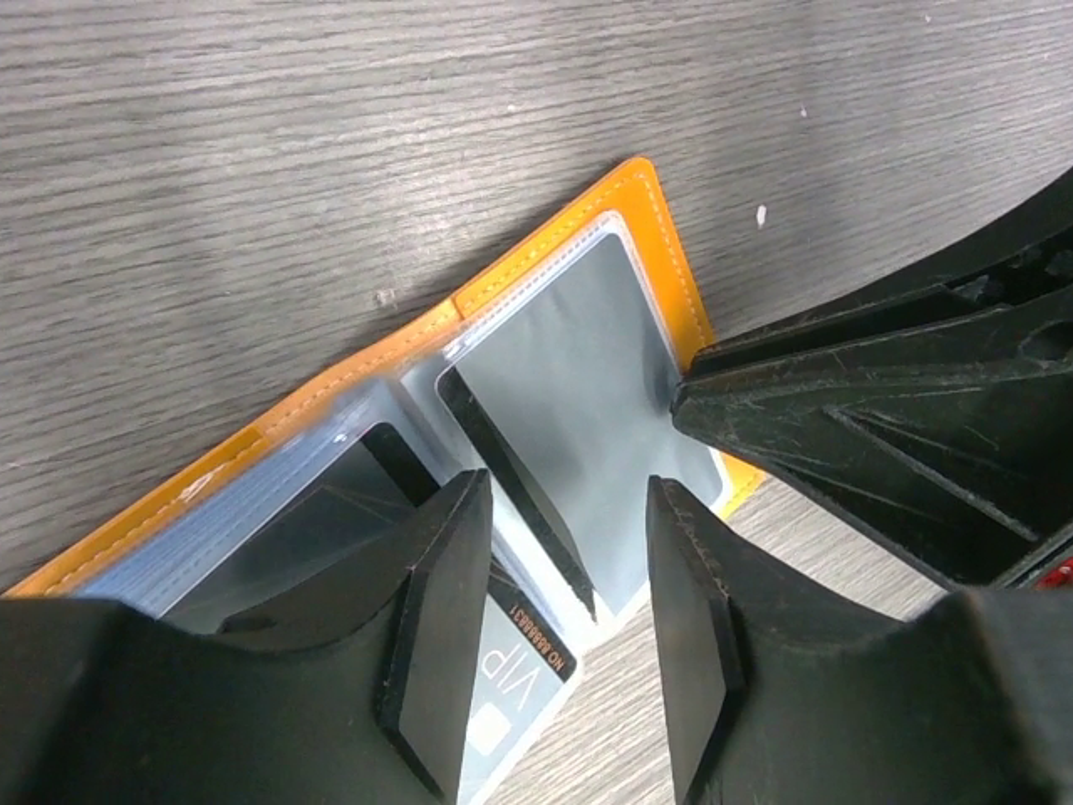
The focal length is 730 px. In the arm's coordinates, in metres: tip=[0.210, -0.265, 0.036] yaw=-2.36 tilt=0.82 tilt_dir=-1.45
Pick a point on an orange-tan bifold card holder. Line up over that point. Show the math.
Orange-tan bifold card holder: at (517, 386)
Spot straight below the gripper: (527, 473)
Gap right in the image ≈ -0.001 m
Gap up in the image ≈ 0.020 m
Image right, in the arm's axes = (cos(yaw), sin(yaw)) = (cos(-2.36), sin(-2.36)) = (-0.710, -0.704)
Image up, in the arm's axes = (-sin(yaw), cos(yaw)) = (0.704, -0.710)
Move = gap right × image right + gap up × image up = -0.001 × (-0.710, -0.704) + 0.020 × (0.704, -0.710) = (0.015, -0.013) m
Goal = tip + move = (0.210, -0.265) + (0.015, -0.013) = (0.225, -0.278) m
Distance to move = √(0.015² + (-0.013)²) = 0.01985 m
Lined up before moving (within 0.02 m)? 0.01985 < 0.02, so yes
